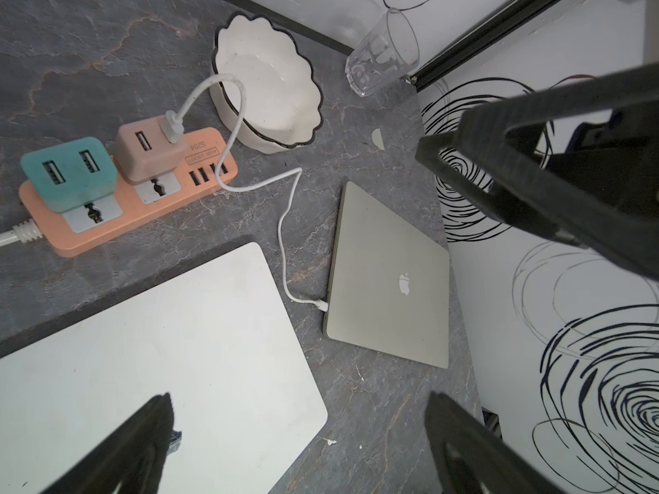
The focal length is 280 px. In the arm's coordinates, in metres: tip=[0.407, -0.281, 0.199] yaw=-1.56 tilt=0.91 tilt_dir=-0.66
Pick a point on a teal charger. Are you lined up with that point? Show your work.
Teal charger: at (71, 170)
Spot straight below the gripper: (165, 350)
Error right in the image ≈ -0.075 m
Error up in the image ≈ 0.104 m
Image right, in the arm's axes = (cos(yaw), sin(yaw)) = (cos(-1.56), sin(-1.56)) = (0.011, -1.000)
Image up, in the arm's axes = (-sin(yaw), cos(yaw)) = (1.000, 0.011)
Move = error right × image right + error up × image up = -0.075 × (0.011, -1.000) + 0.104 × (1.000, 0.011) = (0.103, 0.076) m
Target = tip + move = (0.407, -0.281) + (0.103, 0.076) = (0.510, -0.205) m
Length of the move = √(0.103² + 0.076²) = 0.128 m
Lined up (within 0.02 m)? 0.128 ≥ 0.02, so no
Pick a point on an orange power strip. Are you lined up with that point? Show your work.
Orange power strip: at (194, 175)
Spot straight below the gripper: (165, 350)
Error right in the image ≈ 0.008 m
Error up in the image ≈ 0.142 m
Image right, in the arm's axes = (cos(yaw), sin(yaw)) = (cos(-1.56), sin(-1.56)) = (0.011, -1.000)
Image up, in the arm's axes = (-sin(yaw), cos(yaw)) = (1.000, 0.011)
Move = error right × image right + error up × image up = 0.008 × (0.011, -1.000) + 0.142 × (1.000, 0.011) = (0.142, -0.006) m
Target = tip + move = (0.407, -0.281) + (0.142, -0.006) = (0.549, -0.287) m
Length of the move = √(0.142² + (-0.006)²) = 0.142 m
Lined up (within 0.02 m)? 0.142 ≥ 0.02, so no
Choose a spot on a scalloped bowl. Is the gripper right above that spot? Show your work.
Scalloped bowl: at (255, 52)
Spot straight below the gripper: (165, 350)
Error right in the image ≈ 0.070 m
Error up in the image ≈ 0.313 m
Image right, in the arm's axes = (cos(yaw), sin(yaw)) = (cos(-1.56), sin(-1.56)) = (0.011, -1.000)
Image up, in the arm's axes = (-sin(yaw), cos(yaw)) = (1.000, 0.011)
Move = error right × image right + error up × image up = 0.070 × (0.011, -1.000) + 0.313 × (1.000, 0.011) = (0.314, -0.067) m
Target = tip + move = (0.407, -0.281) + (0.314, -0.067) = (0.721, -0.348) m
Length of the move = √(0.314² + (-0.067)²) = 0.321 m
Lined up (within 0.02 m)? 0.321 ≥ 0.02, so no
